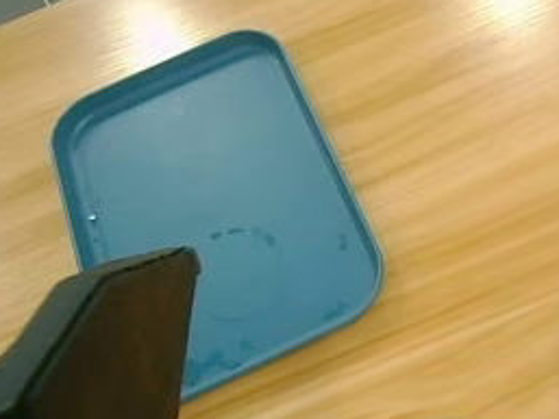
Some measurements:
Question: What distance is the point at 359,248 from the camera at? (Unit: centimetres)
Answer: It's 38.6 cm away.

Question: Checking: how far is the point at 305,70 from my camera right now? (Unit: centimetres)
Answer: Close to 47.0 cm.

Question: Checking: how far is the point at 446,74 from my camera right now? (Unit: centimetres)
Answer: Approximately 43.0 cm.

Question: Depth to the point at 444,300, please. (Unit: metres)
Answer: Its depth is about 0.354 m.

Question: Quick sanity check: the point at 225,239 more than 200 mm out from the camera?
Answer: yes

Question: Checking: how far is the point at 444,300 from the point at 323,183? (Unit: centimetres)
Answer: approx 11.2 cm

